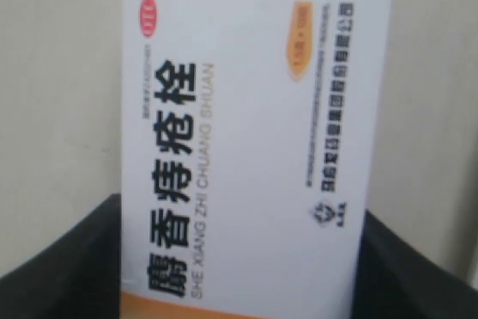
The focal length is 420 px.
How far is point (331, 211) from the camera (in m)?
0.095
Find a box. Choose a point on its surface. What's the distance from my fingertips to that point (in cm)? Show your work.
Where the fingertips would meet: pixel (237, 226), depth ≈ 12.0 cm
Box: pixel (253, 54), depth ≈ 9.1 cm
Ahead = object depth − fingertip depth = 9.1 − 12.0 = -2.9 cm
Right of the fingertips ≈ 0.3 cm
Down from the fingertips ≈ -4.5 cm
Total distance = √(ahead² + right² + down²) = √((-2.9)² + 0.3² + (-4.5)²) = 5.4 cm
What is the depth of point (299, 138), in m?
0.093
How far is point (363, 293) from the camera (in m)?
0.093
